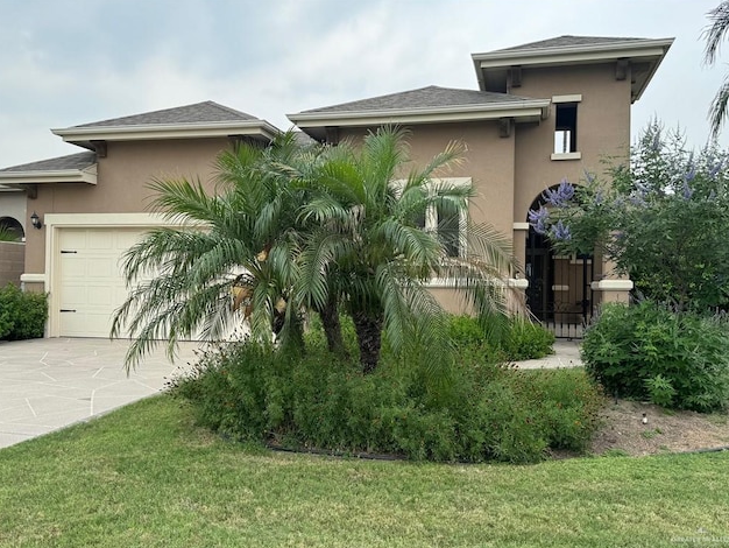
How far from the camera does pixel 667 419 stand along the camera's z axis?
6230mm

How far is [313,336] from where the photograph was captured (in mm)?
7433

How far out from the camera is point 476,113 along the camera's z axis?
11.0 meters

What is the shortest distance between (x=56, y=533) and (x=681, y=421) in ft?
21.0

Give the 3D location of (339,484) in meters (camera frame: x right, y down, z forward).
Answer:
(-0.21, 1.73, 4.30)

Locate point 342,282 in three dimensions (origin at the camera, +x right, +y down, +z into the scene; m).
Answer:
(-0.24, 0.10, 5.77)

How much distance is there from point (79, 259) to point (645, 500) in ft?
43.3

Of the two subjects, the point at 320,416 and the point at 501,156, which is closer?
the point at 320,416

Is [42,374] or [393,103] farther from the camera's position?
[393,103]

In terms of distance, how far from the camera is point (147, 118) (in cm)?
1316

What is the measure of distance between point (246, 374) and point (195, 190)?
2.16 m

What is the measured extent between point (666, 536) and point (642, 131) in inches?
224

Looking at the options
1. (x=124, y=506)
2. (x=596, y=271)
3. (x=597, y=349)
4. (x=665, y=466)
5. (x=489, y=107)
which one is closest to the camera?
(x=124, y=506)

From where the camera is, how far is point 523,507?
3.84 m

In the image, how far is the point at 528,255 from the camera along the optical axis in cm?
1344

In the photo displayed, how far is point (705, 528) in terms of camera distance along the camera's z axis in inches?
138

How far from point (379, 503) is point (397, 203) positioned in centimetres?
299

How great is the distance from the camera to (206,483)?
169 inches

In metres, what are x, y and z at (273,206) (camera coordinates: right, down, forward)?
(-0.98, -0.72, 5.58)

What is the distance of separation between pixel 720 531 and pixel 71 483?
485cm

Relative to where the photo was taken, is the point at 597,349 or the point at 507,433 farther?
the point at 597,349

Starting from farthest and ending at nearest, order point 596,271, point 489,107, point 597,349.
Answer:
point 596,271, point 489,107, point 597,349

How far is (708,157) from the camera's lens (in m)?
6.68
